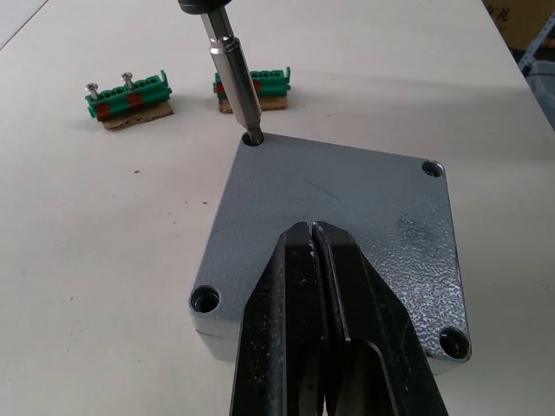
Which sits in front relative to the camera, the point at (x=277, y=173) or the point at (x=39, y=219)? Tell me briefly.
Answer: Pretty sure it's the point at (x=277, y=173).
Could you estimate how far the point at (x=313, y=220) is from the camera (centimetres)? Tell me briefly.
Answer: The camera is 11 cm from the point at (x=313, y=220).
Depth order question: does the point at (x=89, y=88) come after the point at (x=239, y=60) going away from the camera? Answer yes or no.
Answer: Yes
how about the point at (x=342, y=190), is it farther than 18 cm from the camera
Answer yes or no.
Answer: No
